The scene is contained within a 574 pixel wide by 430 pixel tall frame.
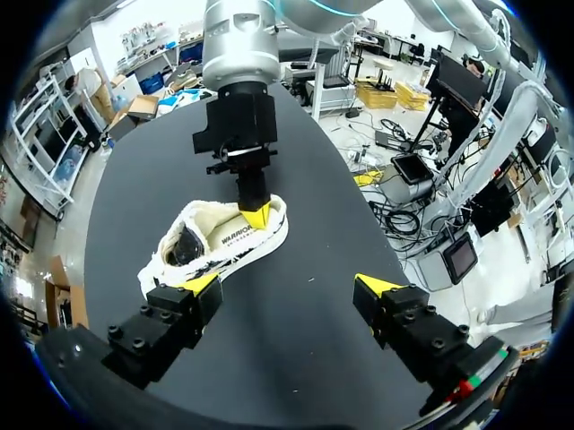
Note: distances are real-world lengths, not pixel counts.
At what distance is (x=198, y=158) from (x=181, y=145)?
0.297 ft

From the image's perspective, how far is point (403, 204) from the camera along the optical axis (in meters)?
0.973

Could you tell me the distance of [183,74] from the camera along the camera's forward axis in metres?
0.854

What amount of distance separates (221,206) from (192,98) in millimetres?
1025

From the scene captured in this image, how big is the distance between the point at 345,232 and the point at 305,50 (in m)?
1.258

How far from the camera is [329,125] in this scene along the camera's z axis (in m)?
1.614

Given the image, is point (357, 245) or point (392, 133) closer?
point (357, 245)

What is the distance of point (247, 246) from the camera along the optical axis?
0.715 ft

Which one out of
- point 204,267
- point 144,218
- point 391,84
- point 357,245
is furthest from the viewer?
point 391,84

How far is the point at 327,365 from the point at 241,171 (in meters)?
0.287

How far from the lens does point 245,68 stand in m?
0.154

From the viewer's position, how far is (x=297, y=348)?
0.690 feet

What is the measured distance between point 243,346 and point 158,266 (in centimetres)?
15.8

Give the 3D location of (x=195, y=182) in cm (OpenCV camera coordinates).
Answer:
(-18.8, -5.7, 34.8)

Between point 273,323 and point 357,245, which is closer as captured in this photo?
point 273,323

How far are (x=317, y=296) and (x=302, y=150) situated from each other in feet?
0.926

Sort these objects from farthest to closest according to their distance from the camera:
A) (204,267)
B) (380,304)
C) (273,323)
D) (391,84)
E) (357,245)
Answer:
(391,84)
(357,245)
(273,323)
(204,267)
(380,304)

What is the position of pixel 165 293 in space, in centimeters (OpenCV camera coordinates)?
(-5.6, 3.8, 6.7)

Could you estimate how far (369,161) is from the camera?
1362 millimetres

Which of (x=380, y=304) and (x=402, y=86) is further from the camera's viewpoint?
(x=402, y=86)

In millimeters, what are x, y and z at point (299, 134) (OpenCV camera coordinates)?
(23, -173, 409)

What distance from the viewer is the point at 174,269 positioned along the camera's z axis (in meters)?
0.182

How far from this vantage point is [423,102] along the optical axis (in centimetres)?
184.9
